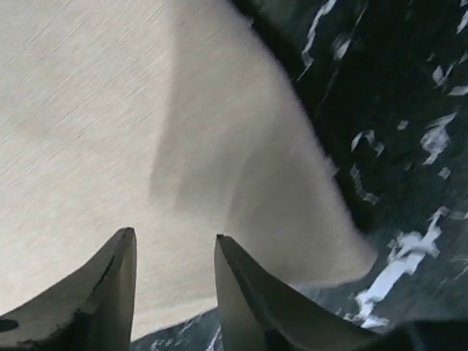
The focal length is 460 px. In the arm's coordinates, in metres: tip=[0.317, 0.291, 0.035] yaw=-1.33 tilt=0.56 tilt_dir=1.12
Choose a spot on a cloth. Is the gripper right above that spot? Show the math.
Cloth: at (34, 81)
Going straight down, the gripper lands at: (197, 211)
Gap right in the image ≈ -0.063 m
Gap up in the image ≈ 0.042 m
Image right, in the arm's axes = (cos(yaw), sin(yaw)) = (cos(-1.33), sin(-1.33)) = (0.238, -0.971)
Image up, in the arm's axes = (-sin(yaw), cos(yaw)) = (0.971, 0.238)
Move = gap right * image right + gap up * image up = -0.063 * (0.238, -0.971) + 0.042 * (0.971, 0.238) = (0.026, 0.071) m
Target = tip + move = (0.317, 0.291) + (0.026, 0.071) = (0.343, 0.362) m
Distance to move = sqrt(0.026^2 + 0.071^2) = 0.076 m
Lined up (within 0.02 m)? 0.076 >= 0.02, so no
